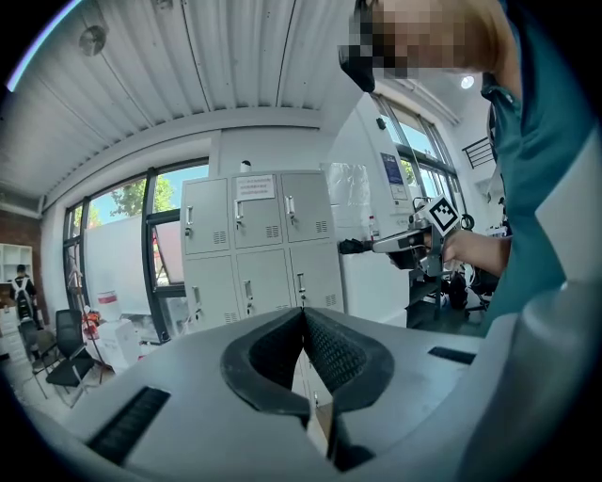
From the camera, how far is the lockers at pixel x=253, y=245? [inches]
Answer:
Around 30.4 in.
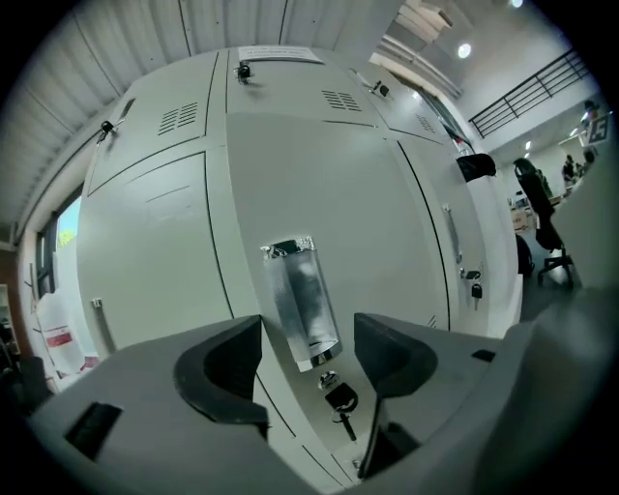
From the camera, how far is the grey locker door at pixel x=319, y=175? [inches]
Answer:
Around 7.4 in.
